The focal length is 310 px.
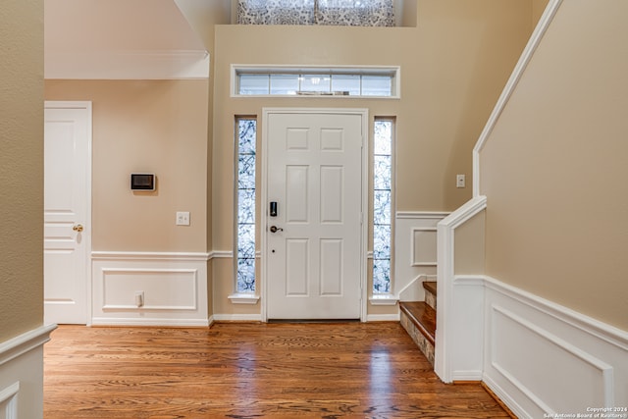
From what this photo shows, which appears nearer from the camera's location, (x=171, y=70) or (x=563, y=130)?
(x=563, y=130)

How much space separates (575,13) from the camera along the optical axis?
4.36 ft

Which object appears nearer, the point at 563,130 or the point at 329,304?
the point at 563,130

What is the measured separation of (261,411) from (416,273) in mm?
1868

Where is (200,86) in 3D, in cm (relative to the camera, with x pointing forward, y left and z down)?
(279, 104, -112)

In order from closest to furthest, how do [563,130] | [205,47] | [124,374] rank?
[563,130] → [124,374] → [205,47]

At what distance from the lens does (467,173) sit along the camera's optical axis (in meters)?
2.92

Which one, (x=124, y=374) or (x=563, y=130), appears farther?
(x=124, y=374)

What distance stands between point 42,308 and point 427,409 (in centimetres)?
187

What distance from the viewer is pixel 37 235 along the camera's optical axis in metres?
1.00

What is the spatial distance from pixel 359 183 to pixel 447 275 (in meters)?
1.25

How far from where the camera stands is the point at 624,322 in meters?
1.08

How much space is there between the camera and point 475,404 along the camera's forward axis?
1757 millimetres

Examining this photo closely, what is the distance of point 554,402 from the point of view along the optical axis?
1.41m

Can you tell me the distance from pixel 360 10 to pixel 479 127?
5.50ft

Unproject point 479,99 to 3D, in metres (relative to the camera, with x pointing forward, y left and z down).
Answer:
(2.91, -1.57, -1.05)

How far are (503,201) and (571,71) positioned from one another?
2.37 ft

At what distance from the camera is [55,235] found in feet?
9.15

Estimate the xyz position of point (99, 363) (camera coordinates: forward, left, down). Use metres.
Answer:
(2.19, 1.53, 1.10)

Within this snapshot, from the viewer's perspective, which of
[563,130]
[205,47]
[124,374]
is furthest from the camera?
[205,47]

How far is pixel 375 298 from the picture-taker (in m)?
2.93

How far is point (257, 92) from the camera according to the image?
3.01m

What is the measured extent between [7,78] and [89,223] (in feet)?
7.51
